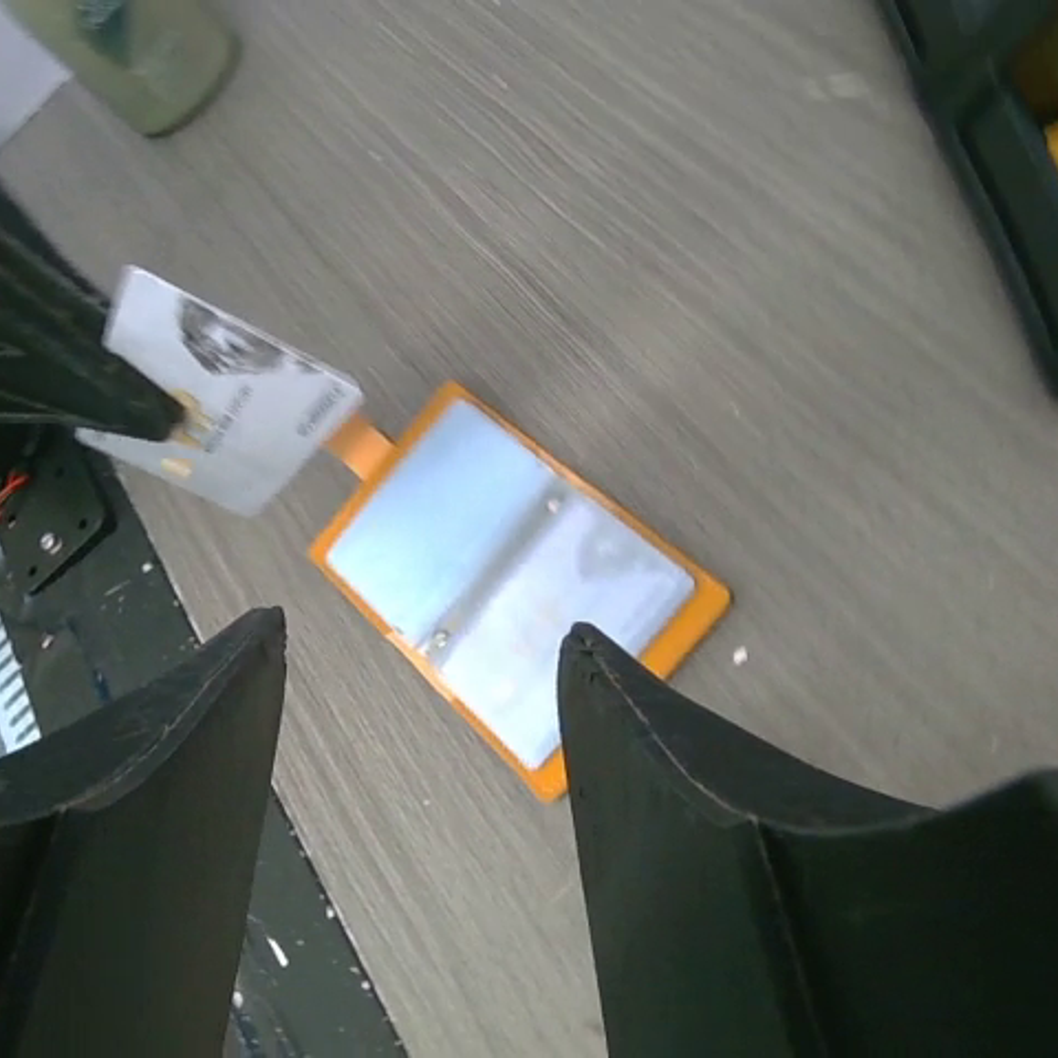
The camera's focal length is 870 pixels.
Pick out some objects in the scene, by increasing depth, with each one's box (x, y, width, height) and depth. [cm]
- yellow object: [309, 384, 421, 418]; 40.3 cm
- green container: [4, 0, 234, 137]; 48.9 cm

